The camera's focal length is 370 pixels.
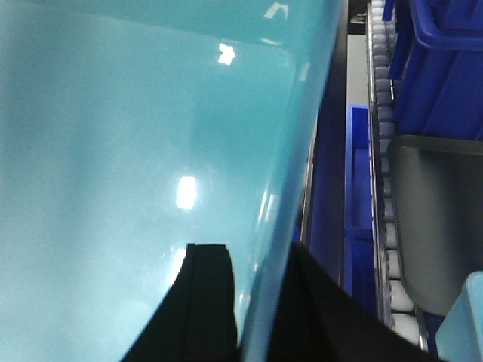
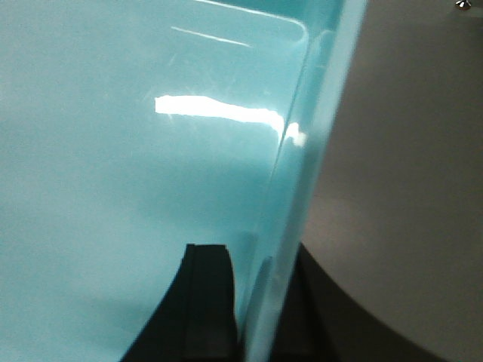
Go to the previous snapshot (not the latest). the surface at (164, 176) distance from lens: 20.9 centimetres
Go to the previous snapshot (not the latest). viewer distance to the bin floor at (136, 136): 21.3 centimetres
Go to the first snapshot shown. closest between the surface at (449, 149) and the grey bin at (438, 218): the grey bin at (438, 218)
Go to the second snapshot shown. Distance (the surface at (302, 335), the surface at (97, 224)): 12.1 centimetres
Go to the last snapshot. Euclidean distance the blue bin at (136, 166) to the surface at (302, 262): 9.9 centimetres
